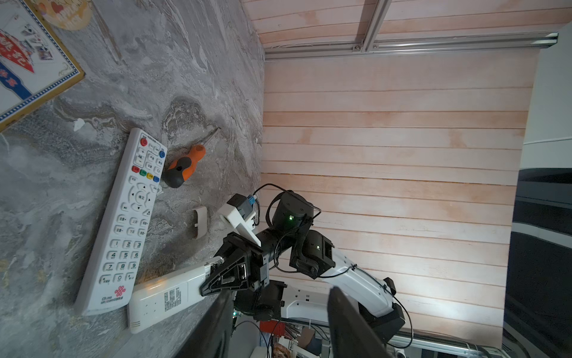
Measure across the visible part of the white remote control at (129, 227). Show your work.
Actual size ~ 4.8 cm
Edges: (102, 219), (146, 233)
Size in pixels = sqrt((146 - 102)**2 + (233 - 219)**2) = 46 px
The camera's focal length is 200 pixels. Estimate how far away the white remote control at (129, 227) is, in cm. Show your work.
Distance from the camera = focal length * actual size / size in pixels = 200 * 4.8 / 46 = 20.9 cm
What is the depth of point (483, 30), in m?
0.649
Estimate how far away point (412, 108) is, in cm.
74.8
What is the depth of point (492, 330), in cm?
74.4
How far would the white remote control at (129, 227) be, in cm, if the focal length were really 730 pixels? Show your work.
Distance from the camera = focal length * actual size / size in pixels = 730 * 4.8 / 46 = 76.2 cm
